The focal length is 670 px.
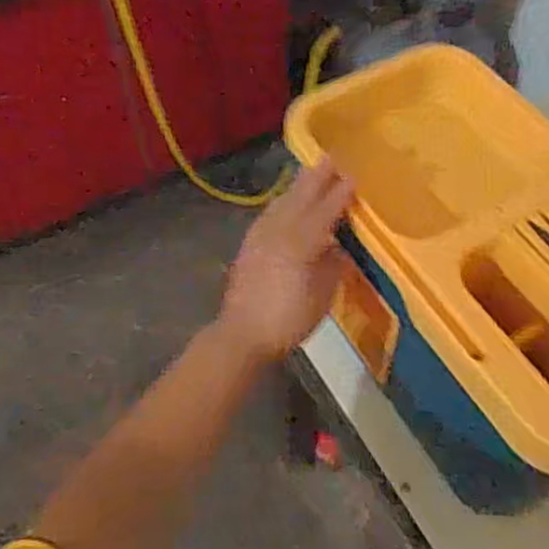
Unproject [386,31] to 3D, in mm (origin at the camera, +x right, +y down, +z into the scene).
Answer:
(235, -513, 1368)

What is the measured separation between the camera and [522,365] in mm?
444

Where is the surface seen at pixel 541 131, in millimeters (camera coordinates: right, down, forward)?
(218, -118, 544)

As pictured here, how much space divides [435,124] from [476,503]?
1.089ft

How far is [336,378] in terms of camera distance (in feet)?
2.132

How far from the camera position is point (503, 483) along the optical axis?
604 millimetres

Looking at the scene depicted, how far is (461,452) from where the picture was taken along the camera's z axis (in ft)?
2.025

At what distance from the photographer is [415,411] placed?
63.1cm

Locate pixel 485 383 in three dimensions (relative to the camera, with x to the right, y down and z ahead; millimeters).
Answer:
(137, 69, 445)

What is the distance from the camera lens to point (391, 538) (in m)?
0.553

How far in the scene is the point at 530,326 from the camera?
491 mm

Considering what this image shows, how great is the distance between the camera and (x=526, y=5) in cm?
142.2

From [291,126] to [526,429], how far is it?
0.940 feet

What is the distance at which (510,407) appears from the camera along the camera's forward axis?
17.21 inches
